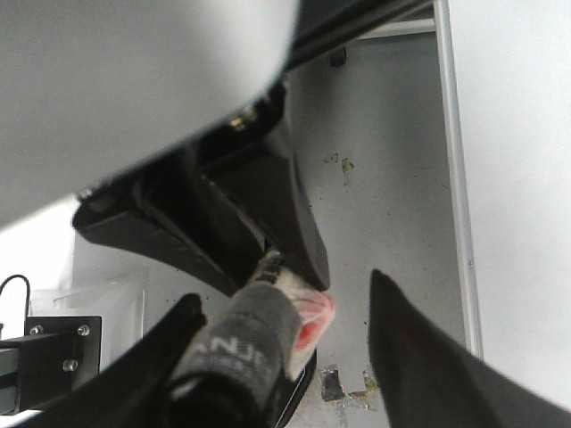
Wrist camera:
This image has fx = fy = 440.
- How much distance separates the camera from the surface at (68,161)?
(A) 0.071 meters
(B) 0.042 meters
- (A)
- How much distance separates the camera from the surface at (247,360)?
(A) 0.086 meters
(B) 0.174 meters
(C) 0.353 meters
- (A)
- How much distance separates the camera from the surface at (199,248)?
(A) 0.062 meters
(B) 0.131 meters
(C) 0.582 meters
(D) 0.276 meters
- (B)
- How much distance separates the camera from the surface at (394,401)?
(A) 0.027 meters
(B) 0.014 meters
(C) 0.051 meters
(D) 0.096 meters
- (D)
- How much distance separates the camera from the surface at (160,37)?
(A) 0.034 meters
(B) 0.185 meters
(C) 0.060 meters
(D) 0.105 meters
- (C)
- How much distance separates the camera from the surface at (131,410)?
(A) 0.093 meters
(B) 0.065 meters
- (B)
